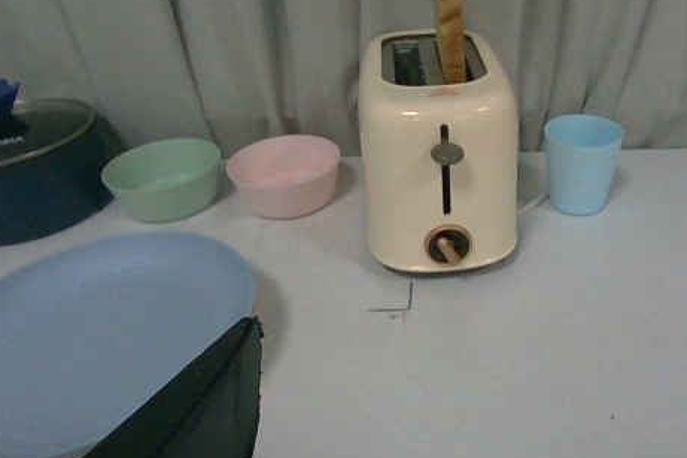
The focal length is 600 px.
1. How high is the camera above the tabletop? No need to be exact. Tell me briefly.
It's 13 inches up.
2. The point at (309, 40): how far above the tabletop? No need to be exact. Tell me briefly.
It's 6 inches up.
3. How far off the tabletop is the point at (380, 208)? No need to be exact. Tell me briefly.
It's 3 inches up.
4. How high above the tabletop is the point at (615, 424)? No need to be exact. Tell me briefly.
Its height is 0 inches.
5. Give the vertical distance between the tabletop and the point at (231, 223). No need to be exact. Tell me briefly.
It's 0 inches up.
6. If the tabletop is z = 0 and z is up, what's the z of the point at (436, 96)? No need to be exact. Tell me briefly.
Its height is 6 inches.
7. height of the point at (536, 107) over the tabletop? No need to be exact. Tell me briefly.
It's 3 inches up.
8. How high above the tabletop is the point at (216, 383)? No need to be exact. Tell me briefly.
It's 10 inches up.
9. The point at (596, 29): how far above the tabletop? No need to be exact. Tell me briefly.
It's 6 inches up.
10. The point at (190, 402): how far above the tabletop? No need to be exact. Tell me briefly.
It's 10 inches up.
